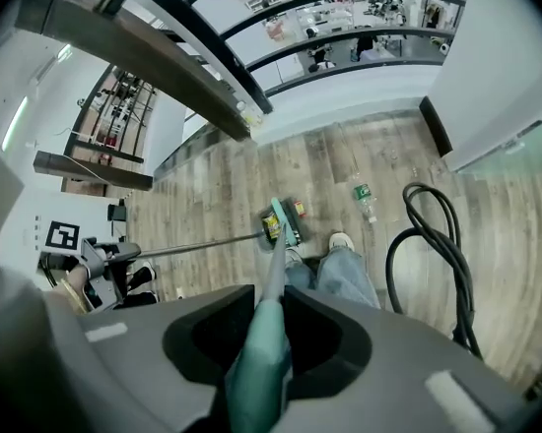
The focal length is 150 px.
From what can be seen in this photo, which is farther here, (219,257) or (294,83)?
(219,257)

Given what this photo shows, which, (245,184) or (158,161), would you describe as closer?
(245,184)

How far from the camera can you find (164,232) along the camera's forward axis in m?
1.341

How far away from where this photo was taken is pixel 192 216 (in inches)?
45.08

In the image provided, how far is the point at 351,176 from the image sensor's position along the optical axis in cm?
68.5

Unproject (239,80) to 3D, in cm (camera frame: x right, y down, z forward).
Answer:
(-14.2, -62.7, 53.4)

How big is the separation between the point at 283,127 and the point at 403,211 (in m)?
0.756

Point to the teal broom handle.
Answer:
[262,362]

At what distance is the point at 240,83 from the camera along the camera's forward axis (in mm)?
553

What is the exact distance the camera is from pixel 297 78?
1.877ft

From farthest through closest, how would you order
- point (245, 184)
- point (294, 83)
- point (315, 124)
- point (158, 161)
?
point (158, 161) → point (245, 184) → point (315, 124) → point (294, 83)

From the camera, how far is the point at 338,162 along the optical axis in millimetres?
713

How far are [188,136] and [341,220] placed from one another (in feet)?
8.538

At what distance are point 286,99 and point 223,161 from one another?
60.1 centimetres

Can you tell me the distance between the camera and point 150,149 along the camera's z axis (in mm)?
1502

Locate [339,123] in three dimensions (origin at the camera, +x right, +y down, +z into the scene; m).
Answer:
(0.382, -0.519, 0.711)

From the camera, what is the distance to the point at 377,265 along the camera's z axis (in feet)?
2.016

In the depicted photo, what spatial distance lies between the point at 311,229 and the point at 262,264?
0.355m
